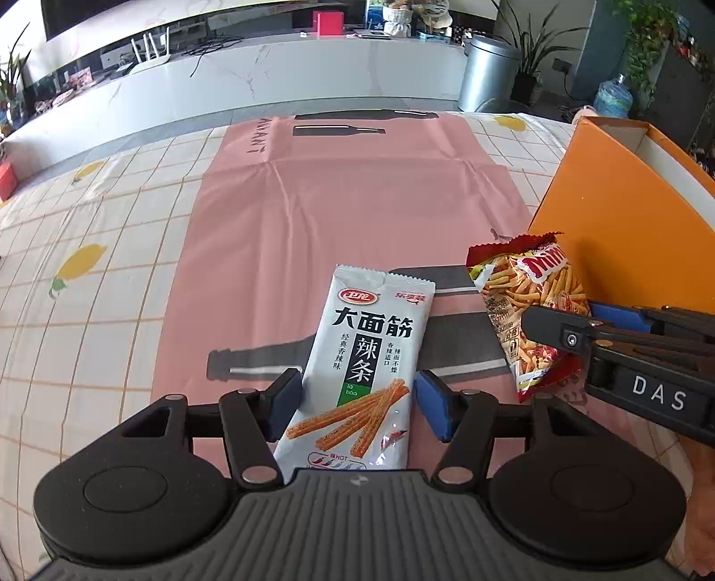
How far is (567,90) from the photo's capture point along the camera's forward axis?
166.9 centimetres

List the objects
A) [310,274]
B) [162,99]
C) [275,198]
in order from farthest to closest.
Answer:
[162,99] > [275,198] > [310,274]

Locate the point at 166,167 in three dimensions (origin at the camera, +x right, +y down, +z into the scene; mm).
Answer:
(-201, -138, 288)

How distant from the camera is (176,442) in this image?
0.216 feet

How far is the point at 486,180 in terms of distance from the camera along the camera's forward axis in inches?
11.39

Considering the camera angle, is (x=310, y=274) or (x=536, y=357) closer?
(x=536, y=357)

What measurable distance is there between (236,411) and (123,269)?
0.197 m

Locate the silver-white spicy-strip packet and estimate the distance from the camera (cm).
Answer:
[362,371], 15.6 cm

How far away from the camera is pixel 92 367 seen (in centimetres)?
16.2

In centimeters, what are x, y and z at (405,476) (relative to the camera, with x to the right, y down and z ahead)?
(0.9, 3.6, 6.0)

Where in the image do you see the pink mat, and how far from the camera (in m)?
[358,188], 0.267 m

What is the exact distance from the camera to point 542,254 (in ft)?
0.535

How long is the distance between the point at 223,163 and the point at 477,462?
32.0 centimetres

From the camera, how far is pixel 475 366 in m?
0.181

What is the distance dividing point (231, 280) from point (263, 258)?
27 mm

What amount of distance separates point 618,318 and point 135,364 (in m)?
0.283

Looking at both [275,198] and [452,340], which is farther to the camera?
[275,198]

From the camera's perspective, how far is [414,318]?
0.171 meters

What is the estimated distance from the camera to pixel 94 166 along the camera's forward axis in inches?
11.89
